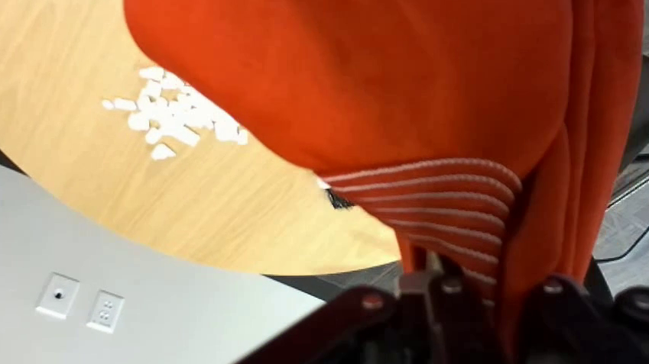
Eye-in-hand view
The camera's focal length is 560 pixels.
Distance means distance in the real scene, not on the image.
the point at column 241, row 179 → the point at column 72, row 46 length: 304 mm.
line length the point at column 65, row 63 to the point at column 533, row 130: 781 mm.
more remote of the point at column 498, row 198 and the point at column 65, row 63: The point at column 65, row 63.
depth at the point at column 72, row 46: 775 mm.
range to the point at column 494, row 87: 144 mm.
